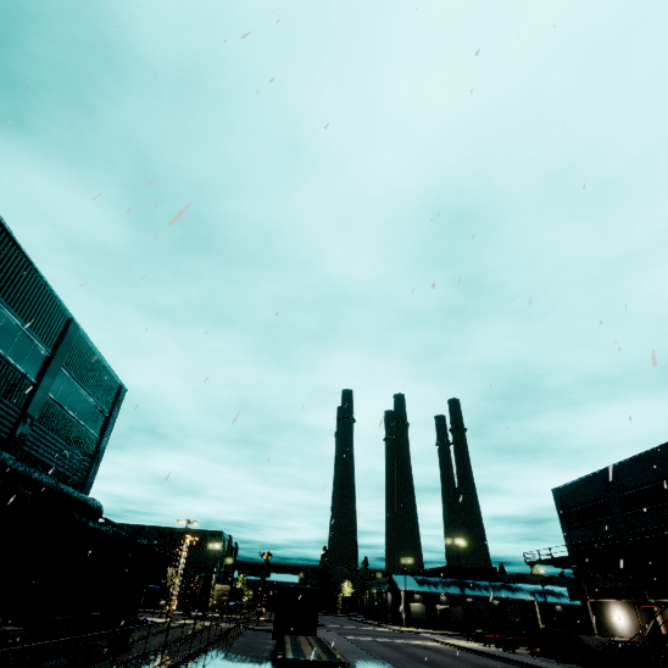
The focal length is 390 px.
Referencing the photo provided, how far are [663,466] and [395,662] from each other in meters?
25.7

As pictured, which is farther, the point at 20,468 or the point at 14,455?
the point at 14,455

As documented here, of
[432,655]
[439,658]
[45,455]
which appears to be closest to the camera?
[45,455]

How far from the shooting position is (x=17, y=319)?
16907mm

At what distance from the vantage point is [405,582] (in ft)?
216

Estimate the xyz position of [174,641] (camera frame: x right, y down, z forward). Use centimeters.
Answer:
(-981, 1893, 2286)

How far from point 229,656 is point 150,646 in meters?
4.75

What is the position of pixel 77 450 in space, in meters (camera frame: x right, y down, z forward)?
(-15.47, 7.06, 22.41)

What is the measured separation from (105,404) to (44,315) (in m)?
8.84

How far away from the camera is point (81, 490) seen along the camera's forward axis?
75.4 ft

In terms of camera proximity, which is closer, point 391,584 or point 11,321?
point 11,321

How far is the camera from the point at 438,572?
248 feet

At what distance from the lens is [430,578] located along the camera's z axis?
74.4m

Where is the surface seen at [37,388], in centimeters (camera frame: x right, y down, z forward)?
(-1459, 271, 1824)

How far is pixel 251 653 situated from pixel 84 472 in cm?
1619

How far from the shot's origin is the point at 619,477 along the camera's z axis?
119ft

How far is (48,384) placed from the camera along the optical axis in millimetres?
19010

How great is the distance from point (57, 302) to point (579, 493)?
4829 cm

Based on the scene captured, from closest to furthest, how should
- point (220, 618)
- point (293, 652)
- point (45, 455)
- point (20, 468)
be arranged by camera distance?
point (293, 652)
point (20, 468)
point (45, 455)
point (220, 618)

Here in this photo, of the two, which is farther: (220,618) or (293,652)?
(220,618)

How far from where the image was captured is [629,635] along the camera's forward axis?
33532 millimetres

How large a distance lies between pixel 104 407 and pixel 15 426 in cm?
822

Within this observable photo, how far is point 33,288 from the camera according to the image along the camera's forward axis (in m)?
17.8
